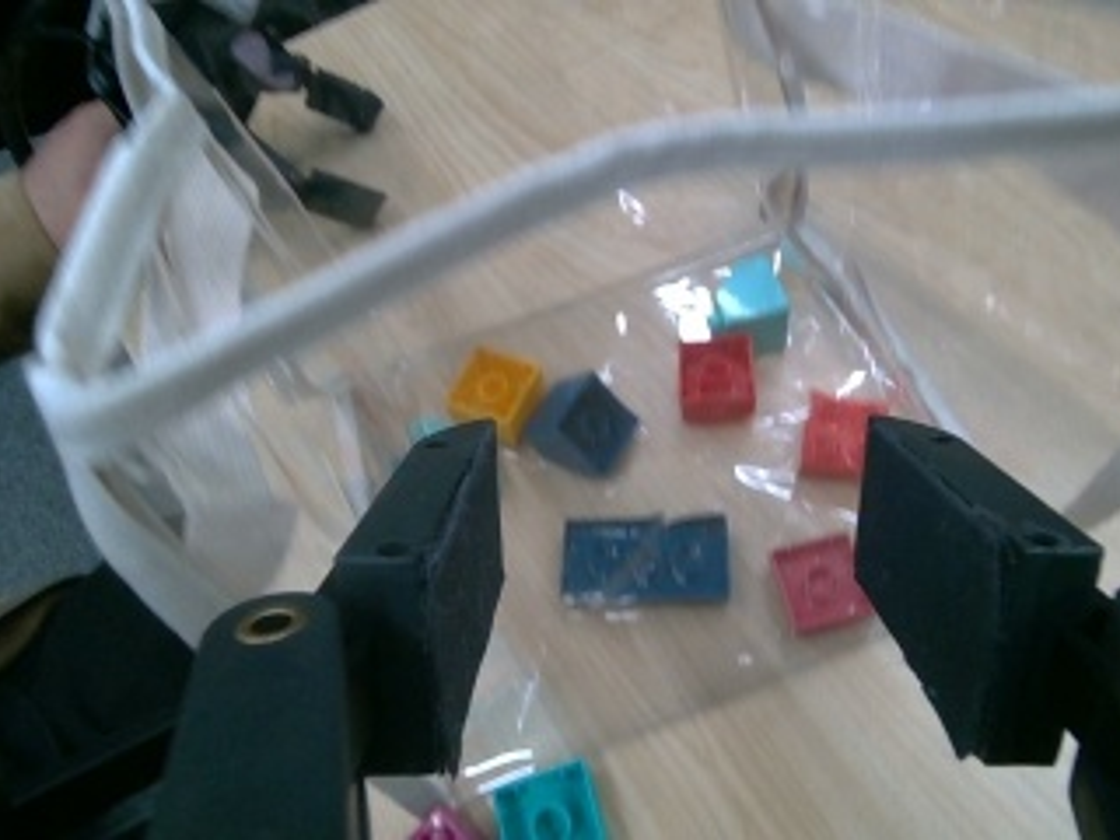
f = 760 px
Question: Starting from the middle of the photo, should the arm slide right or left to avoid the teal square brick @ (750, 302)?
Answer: left

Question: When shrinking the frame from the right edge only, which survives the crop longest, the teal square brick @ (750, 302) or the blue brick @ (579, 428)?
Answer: the blue brick

